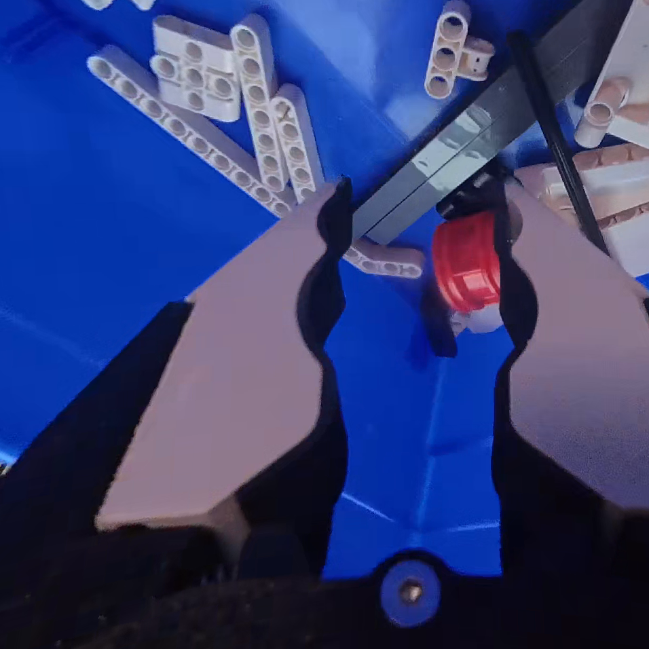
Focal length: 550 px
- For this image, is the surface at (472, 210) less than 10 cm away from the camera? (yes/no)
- No
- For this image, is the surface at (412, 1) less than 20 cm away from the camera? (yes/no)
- Yes
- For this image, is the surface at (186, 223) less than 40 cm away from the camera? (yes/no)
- Yes
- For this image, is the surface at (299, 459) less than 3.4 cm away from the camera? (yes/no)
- No
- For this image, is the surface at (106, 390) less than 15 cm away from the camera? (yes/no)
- Yes
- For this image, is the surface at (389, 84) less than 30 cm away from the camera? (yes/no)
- Yes
